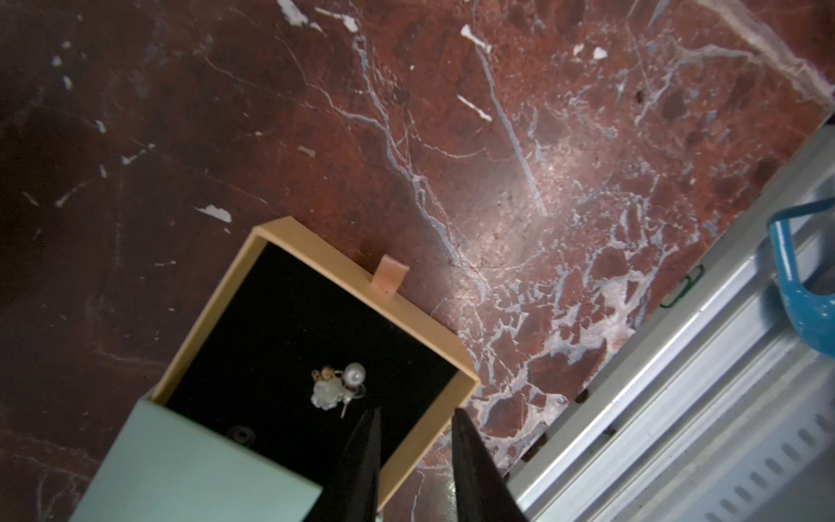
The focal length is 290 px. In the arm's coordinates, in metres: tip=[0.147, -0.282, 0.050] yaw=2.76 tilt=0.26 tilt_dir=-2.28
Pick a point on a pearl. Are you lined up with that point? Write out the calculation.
Pearl: pixel (355, 374)
Where the gripper would land: (411, 381)
Gap right in the picture ≈ -0.021 m
Gap up in the picture ≈ 0.008 m
Picture right, in the arm's axes = (cos(yaw), sin(yaw)) = (cos(2.76), sin(2.76)) = (-0.928, 0.372)
Picture up, in the arm's axes = (-sin(yaw), cos(yaw)) = (-0.372, -0.928)
Move = gap right × picture right + gap up × picture up = -0.021 × (-0.928, 0.372) + 0.008 × (-0.372, -0.928) = (0.017, -0.015) m
New position = tip + move = (0.147, -0.282) + (0.017, -0.015) = (0.164, -0.297) m
Distance to move = √(0.017² + (-0.015)²) = 0.023 m
Lined up (within 0.02 m)? 0.023 ≥ 0.02, so no
